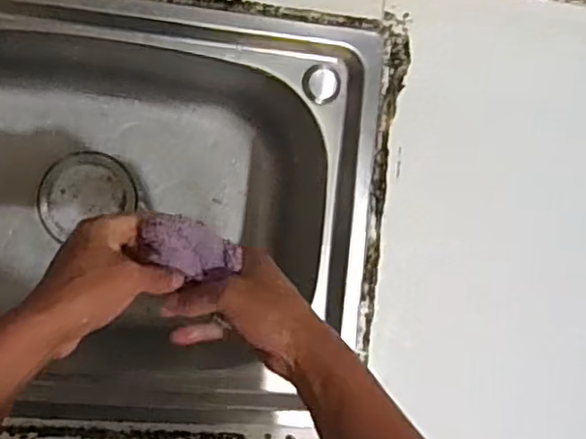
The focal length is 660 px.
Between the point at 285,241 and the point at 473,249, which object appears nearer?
the point at 285,241

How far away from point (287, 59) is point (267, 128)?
11.0 centimetres

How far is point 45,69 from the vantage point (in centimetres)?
63.7

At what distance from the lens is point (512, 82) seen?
809 millimetres

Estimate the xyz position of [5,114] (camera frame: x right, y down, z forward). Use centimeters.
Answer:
(-30.8, -11.3, 66.7)

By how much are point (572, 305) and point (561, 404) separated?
123 millimetres

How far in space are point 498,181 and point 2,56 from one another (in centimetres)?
60.6

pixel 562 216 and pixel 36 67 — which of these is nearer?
pixel 36 67

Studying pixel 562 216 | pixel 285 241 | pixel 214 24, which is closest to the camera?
pixel 214 24

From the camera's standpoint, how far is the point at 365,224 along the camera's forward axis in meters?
0.633

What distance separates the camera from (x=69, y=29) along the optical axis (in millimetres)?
578

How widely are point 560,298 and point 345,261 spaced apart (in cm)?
36.0

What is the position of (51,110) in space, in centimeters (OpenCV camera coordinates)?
(-26.6, -12.0, 69.0)

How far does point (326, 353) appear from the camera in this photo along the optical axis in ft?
1.518

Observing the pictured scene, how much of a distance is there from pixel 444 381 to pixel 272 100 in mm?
467

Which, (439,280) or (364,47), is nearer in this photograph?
(364,47)

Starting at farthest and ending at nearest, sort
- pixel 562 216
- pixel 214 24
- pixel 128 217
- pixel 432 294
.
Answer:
pixel 432 294
pixel 562 216
pixel 214 24
pixel 128 217

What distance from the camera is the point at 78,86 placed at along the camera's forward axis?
68.3 cm

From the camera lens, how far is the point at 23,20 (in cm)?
55.7

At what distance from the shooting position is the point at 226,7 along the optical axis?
1.908ft

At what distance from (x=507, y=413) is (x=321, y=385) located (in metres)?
0.528

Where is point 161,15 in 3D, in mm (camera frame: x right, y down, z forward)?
(-118, -183, 569)

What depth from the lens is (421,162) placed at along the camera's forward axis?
0.892 metres
